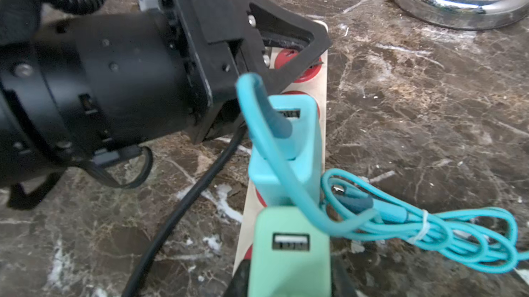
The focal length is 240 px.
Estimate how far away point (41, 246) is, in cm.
16.9
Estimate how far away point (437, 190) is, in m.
0.157
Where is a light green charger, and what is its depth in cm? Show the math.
Location: (289, 283)
Edges: (249, 277), (330, 277)
Size in pixels = 330 − 249 = 81 px
Physical size ≈ 2.5 cm
Distance from the camera = focal length × physical size / size in pixels = 240 × 2.5 / 81 = 7.4 cm
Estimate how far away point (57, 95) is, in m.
0.084
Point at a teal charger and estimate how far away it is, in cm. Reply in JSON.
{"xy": [303, 158], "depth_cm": 9.1}
